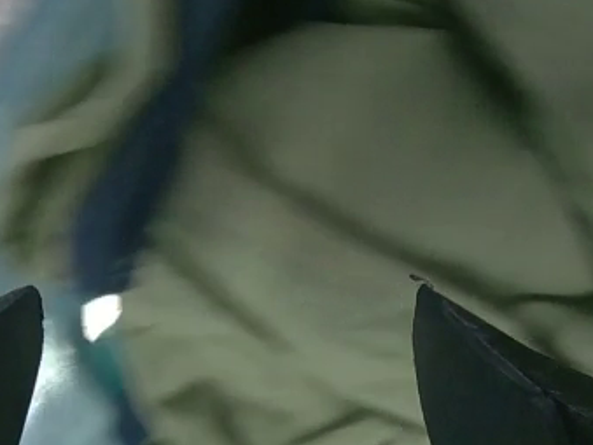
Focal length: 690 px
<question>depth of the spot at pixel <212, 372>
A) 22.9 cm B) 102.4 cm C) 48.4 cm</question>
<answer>A</answer>
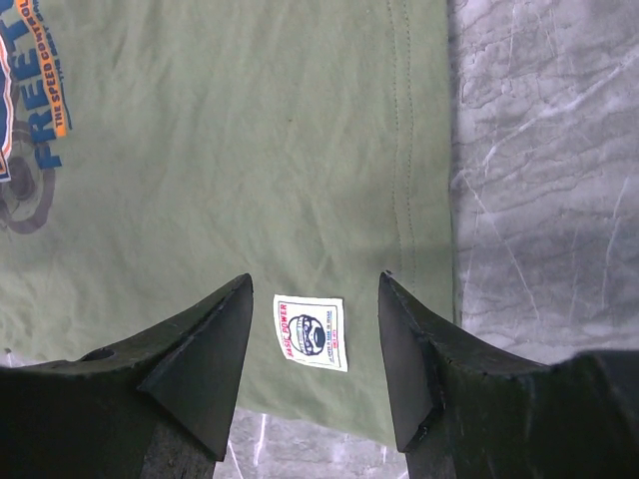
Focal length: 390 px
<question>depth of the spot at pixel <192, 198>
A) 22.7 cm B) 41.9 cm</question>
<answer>A</answer>
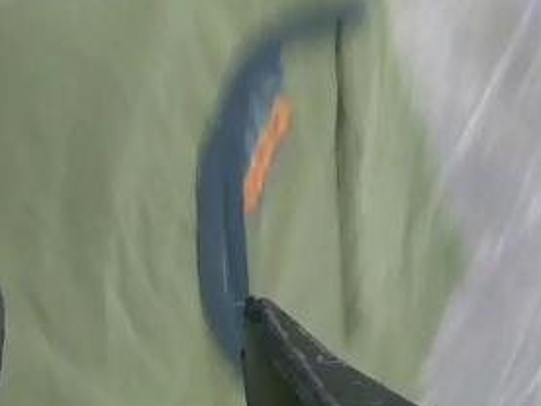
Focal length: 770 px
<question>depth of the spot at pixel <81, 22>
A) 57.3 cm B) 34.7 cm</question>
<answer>B</answer>
